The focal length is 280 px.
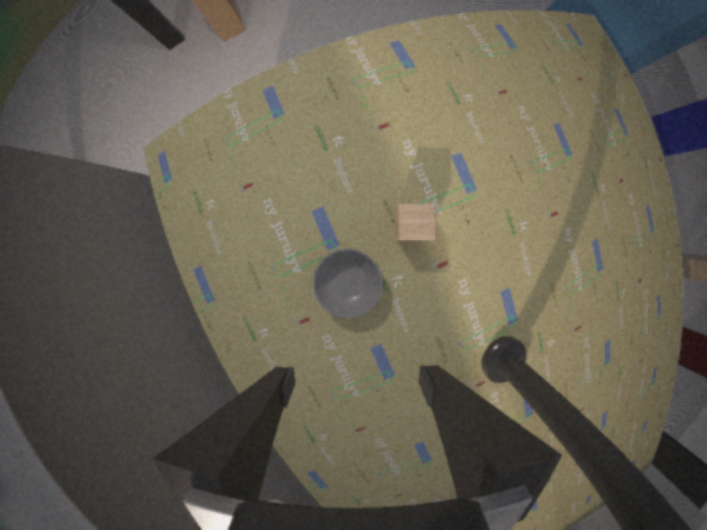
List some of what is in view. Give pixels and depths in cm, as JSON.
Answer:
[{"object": "cube", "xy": [414, 221], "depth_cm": 38.1}, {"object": "bowl", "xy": [347, 283], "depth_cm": 44.2}]

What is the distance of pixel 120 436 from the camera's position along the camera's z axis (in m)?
0.26

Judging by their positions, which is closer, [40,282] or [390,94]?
[40,282]

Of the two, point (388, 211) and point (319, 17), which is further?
point (319, 17)

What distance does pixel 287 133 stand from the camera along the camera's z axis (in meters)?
0.42

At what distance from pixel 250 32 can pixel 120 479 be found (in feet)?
6.67

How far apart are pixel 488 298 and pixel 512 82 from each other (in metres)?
0.41

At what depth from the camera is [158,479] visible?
10.80 inches

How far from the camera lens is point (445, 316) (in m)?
0.45

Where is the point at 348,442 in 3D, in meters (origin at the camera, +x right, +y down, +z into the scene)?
(-0.010, 0.352, 0.482)

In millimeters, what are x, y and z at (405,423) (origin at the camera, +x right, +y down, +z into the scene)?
(99, 302, 473)

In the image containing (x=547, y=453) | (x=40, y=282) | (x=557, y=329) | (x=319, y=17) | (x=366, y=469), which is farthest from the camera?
(x=319, y=17)

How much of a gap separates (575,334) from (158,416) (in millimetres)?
806

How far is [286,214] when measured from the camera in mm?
437

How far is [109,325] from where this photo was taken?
0.34 m

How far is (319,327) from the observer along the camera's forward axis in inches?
17.95

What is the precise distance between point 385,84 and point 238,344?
1.714 ft

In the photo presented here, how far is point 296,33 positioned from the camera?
123.1 centimetres
